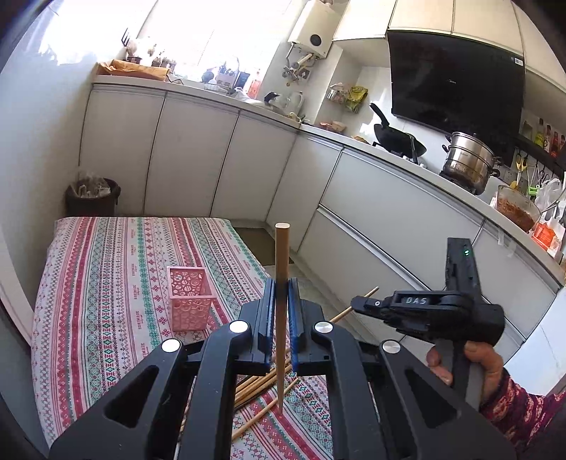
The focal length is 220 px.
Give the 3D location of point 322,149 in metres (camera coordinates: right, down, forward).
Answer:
(0.212, -0.443, 1.106)

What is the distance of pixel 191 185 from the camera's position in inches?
42.98

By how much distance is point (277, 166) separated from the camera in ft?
4.329

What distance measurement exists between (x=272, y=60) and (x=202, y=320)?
1.831 metres

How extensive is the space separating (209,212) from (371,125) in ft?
4.339

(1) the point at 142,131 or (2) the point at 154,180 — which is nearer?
(1) the point at 142,131

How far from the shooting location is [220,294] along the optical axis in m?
0.475

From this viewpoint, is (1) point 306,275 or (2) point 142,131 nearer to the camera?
(2) point 142,131

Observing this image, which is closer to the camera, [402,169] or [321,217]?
[402,169]

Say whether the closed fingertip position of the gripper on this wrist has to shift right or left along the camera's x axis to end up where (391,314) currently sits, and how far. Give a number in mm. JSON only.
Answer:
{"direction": "right", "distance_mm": 120}

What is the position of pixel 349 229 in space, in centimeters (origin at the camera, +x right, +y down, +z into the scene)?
(30.6, -1.1, 97.5)

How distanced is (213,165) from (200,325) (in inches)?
37.02

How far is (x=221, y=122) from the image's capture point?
0.991 meters

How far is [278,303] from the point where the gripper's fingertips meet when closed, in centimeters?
1.5

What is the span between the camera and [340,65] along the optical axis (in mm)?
1335

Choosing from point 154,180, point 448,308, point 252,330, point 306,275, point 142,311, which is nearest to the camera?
point 252,330

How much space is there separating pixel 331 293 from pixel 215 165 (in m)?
0.907

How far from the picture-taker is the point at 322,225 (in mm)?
1107

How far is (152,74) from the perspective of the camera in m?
0.659

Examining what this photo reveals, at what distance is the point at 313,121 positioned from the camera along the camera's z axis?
1524 mm

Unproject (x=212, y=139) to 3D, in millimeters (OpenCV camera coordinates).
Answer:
(-364, -476, 1020)

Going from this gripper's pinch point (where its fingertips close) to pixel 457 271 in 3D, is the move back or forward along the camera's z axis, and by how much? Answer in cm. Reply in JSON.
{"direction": "forward", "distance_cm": 3.3}

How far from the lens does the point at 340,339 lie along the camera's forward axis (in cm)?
7.2

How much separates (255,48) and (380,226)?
168.2 centimetres

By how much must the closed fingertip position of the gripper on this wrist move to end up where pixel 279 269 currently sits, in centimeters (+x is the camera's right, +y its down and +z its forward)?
(-0.2, -1.5, -1.8)

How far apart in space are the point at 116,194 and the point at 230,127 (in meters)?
0.661

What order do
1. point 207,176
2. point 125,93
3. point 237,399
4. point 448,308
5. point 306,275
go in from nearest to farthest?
point 448,308, point 237,399, point 125,93, point 207,176, point 306,275
